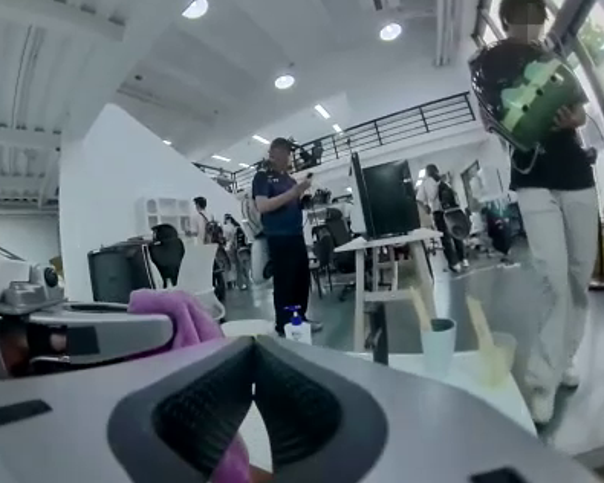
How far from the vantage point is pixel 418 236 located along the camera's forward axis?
1.261 meters

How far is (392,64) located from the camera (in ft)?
16.847

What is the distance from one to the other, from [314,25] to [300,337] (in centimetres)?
631.4

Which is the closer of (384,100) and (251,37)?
(251,37)

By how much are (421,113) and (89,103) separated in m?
6.662

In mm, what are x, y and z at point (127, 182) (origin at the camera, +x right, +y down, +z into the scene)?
(-2769, -931, 2958)

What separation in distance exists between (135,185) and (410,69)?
7.008 m

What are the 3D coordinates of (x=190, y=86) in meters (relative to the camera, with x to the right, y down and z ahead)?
(-3.025, -4.443, 5.197)

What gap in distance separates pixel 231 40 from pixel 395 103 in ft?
14.506

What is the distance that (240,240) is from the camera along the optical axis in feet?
14.979

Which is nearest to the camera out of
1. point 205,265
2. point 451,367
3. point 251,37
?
point 451,367

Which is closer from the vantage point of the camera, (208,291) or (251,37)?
(208,291)

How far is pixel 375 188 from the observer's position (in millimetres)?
1498

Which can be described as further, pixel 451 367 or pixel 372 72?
pixel 372 72

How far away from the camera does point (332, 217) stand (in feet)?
9.775

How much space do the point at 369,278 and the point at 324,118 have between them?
5383 millimetres

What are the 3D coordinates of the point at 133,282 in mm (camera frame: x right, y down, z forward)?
(-1647, 439, 1905)

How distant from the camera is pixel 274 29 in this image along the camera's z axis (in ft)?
13.367

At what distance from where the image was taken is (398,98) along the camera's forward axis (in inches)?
212.88

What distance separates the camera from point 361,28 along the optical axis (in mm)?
4308

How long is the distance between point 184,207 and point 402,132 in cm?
543.3

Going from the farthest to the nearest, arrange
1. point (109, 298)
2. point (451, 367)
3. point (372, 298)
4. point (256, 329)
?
point (109, 298) → point (372, 298) → point (256, 329) → point (451, 367)

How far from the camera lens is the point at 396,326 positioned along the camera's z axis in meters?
2.079
